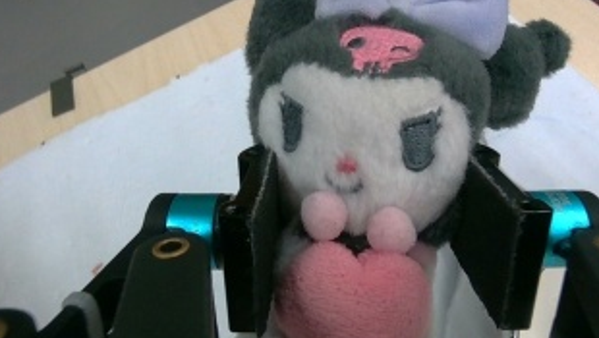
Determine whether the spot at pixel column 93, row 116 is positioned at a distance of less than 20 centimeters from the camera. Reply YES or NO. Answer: NO.
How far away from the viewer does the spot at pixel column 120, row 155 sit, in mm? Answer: 332 millimeters.
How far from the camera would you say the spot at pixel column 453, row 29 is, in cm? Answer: 8.6 centimeters.
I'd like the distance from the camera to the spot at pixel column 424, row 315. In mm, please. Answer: 80 millimeters.
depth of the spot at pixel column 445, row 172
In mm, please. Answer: 83 millimeters.
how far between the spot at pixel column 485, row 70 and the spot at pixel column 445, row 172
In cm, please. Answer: 2.4 centimeters.
